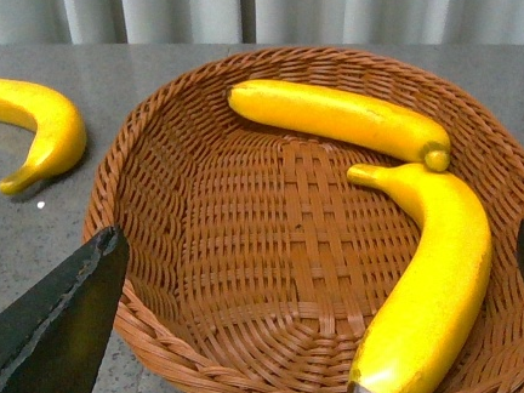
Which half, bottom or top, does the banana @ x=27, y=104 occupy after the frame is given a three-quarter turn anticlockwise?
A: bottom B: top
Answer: B
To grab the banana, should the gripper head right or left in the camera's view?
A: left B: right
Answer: A
